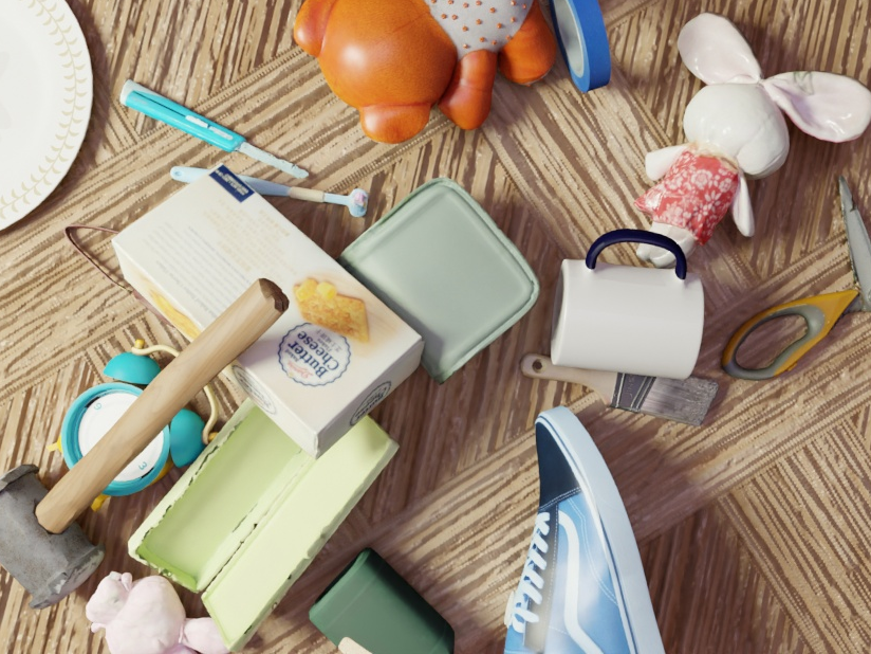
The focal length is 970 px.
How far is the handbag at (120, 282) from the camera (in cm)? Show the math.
Edges: (65, 227), (167, 324)
Actual span across the line of sight: about 10.9 cm
Span in pixels = sqrt((167 - 65)^2 + (324 - 227)^2) = 141 px
Depth = focal length * actual span / span in pixels = 970 * 10.9 / 141 = 75.0 cm
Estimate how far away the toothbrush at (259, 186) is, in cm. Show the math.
Edges: (172, 167), (367, 206)
Actual span across the line of sight: about 15.5 cm
Span in pixels = sqrt((367 - 172)^2 + (206 - 167)^2) = 199 px
Depth = focal length * actual span / span in pixels = 970 * 15.5 / 199 = 75.6 cm
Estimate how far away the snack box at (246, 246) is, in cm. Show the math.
Edges: (161, 202), (376, 405)
Actual span across the line of sight: about 21.0 cm
Span in pixels = sqrt((376 - 161)^2 + (405 - 202)^2) = 296 px
Depth = focal length * actual span / span in pixels = 970 * 21.0 / 296 = 68.8 cm
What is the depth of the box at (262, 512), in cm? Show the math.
Edges: (369, 417), (207, 613)
Actual span across the line of sight: about 18.7 cm
Span in pixels = sqrt((369 - 207)^2 + (613 - 417)^2) = 254 px
Depth = focal length * actual span / span in pixels = 970 * 18.7 / 254 = 71.4 cm
